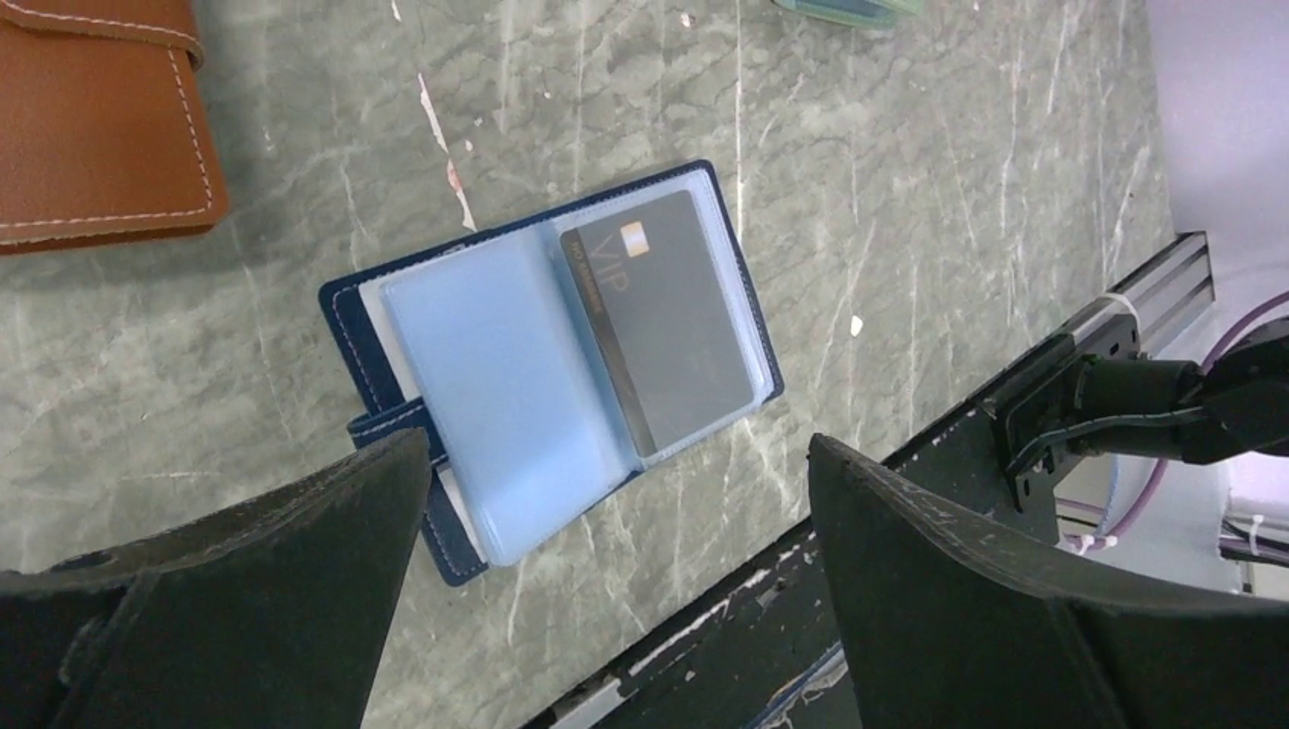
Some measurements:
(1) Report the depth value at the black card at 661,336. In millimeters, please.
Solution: 239 mm.
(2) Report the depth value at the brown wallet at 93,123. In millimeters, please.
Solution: 142 mm.
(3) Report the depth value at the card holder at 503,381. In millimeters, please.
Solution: 204 mm.
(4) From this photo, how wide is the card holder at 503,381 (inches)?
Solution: 3.9 in.
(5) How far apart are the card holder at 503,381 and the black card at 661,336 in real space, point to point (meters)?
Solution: 0.063 m.
